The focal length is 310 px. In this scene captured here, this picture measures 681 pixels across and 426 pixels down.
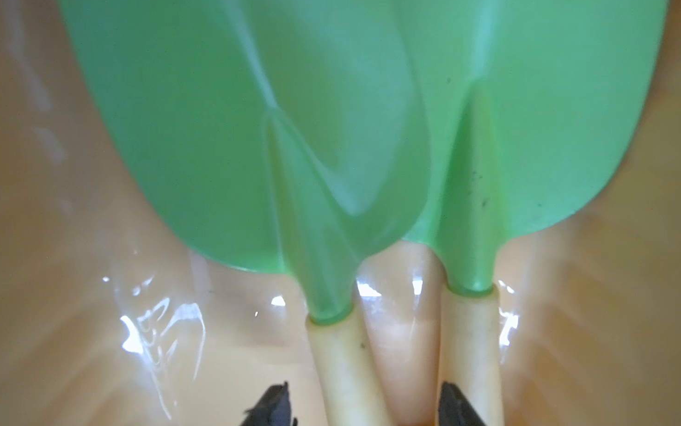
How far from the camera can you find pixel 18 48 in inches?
2.87

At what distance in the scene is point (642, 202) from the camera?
0.222 feet

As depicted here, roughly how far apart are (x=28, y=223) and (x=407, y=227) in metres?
0.096

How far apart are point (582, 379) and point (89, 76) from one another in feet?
0.469

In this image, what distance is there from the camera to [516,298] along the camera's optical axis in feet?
0.326

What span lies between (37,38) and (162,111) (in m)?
0.028

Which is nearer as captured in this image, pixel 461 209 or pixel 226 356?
pixel 461 209

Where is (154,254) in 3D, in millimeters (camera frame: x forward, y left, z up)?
(93, 53, -11)

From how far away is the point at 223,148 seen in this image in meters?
0.076

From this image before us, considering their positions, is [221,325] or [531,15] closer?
[531,15]

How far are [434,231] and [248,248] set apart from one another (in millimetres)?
51

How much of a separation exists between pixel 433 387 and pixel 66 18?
0.142m

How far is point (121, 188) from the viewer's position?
0.280 ft

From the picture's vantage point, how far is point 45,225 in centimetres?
8.6

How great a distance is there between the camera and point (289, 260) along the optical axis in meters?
0.085

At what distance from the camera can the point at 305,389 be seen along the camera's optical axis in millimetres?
114

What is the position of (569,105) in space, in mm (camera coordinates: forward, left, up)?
(70, -54, 24)

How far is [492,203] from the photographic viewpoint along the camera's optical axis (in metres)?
0.078

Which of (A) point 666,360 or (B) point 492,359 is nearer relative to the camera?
(A) point 666,360

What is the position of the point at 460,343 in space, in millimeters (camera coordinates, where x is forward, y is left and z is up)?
(89, -36, -37)
